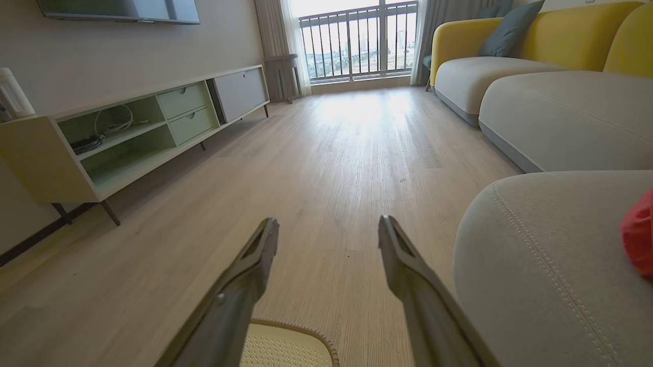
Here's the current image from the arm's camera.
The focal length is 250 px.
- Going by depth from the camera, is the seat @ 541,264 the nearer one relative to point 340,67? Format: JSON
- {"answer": true}
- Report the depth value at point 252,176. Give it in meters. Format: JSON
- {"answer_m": 1.458}
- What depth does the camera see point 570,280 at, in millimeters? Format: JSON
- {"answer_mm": 257}
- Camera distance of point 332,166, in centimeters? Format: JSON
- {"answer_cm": 142.8}
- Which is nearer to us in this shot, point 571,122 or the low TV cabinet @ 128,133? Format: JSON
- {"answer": "point 571,122"}
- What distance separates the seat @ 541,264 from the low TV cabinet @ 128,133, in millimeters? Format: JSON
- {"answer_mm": 1617}
